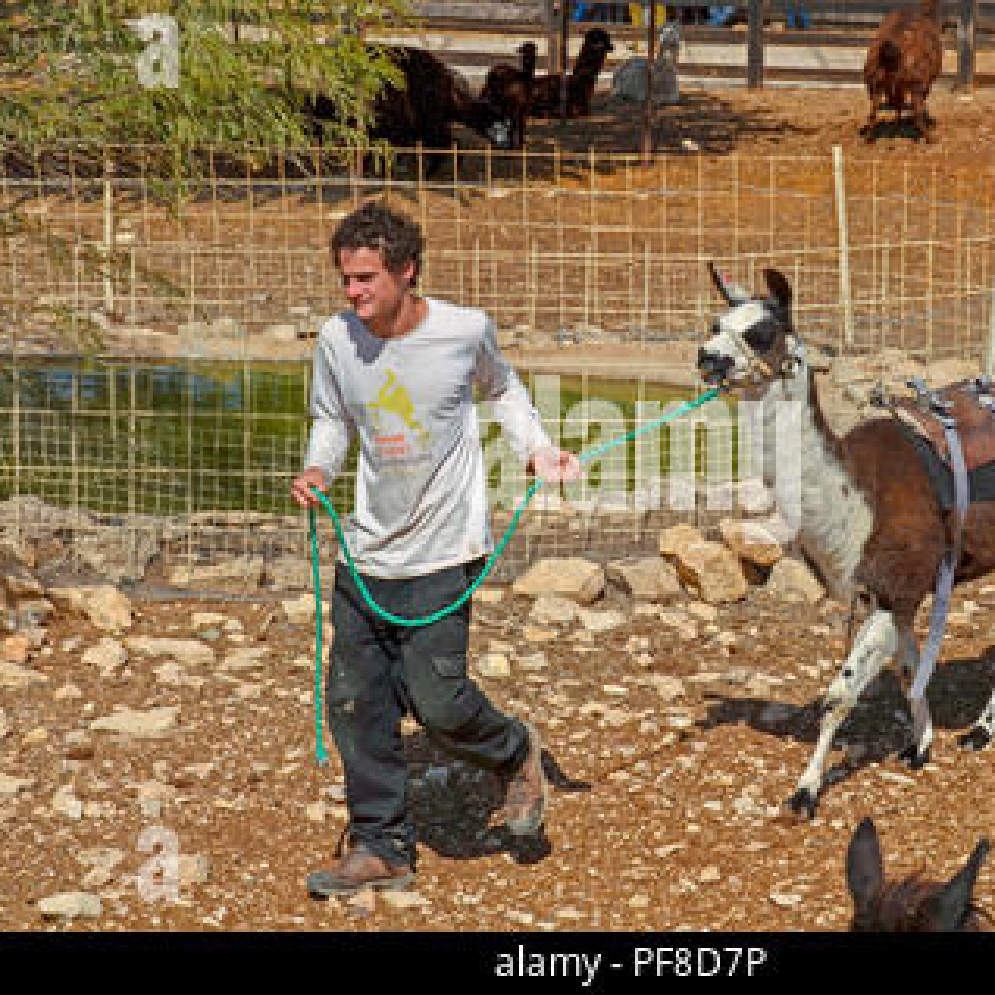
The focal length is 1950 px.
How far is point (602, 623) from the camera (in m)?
8.367
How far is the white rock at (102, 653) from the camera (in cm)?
777.0
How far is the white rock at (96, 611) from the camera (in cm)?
819.5
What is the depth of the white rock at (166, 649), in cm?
789.8
